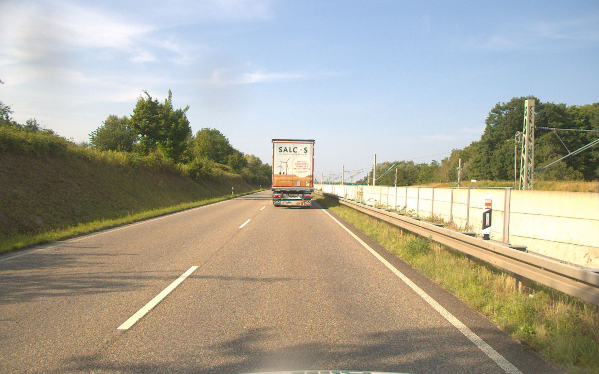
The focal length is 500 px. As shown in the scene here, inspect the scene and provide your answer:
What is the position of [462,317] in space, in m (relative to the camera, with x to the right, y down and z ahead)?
(1.84, 1.48, 5.85)

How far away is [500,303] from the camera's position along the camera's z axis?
6169mm

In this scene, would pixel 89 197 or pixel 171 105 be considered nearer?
pixel 89 197

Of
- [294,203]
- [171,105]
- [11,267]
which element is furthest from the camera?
[171,105]

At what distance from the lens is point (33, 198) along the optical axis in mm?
18775

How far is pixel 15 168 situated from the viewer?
19942 millimetres

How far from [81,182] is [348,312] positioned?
2152 centimetres

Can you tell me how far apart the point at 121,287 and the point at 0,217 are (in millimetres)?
10648

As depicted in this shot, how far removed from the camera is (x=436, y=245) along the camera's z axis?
11.1 metres

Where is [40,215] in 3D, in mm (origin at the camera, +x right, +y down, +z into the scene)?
(-9225, 1050, 17591)

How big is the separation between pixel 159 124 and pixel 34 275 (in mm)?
35968

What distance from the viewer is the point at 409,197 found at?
51.0m

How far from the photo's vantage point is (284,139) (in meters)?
29.8

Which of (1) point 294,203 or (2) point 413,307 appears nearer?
(2) point 413,307

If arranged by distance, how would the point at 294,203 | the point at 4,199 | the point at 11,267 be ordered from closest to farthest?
the point at 11,267
the point at 4,199
the point at 294,203

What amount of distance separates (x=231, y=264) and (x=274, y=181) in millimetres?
20271

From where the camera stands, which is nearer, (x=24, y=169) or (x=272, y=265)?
(x=272, y=265)

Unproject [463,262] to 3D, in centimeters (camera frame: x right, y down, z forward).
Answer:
(291, 137, 920)

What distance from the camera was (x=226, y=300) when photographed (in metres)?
6.51

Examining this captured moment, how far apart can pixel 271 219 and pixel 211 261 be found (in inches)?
446

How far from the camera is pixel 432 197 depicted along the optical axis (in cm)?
4292

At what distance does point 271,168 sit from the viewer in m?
29.5

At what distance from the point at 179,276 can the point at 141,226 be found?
941cm
